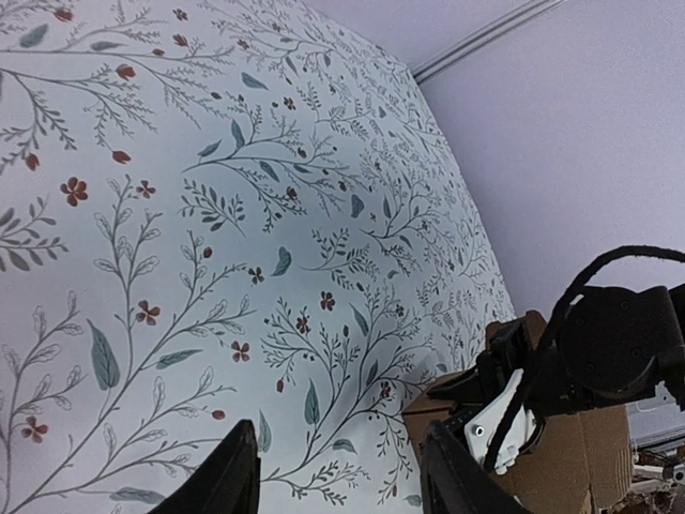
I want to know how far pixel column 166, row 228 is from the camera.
About 20.2 centimetres

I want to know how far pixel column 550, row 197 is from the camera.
About 68.9 centimetres

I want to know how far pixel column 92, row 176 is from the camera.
About 17.3 centimetres

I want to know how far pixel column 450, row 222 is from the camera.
About 56.9 centimetres

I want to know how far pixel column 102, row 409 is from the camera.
About 13.8 centimetres

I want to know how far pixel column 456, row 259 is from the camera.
About 53.1 centimetres

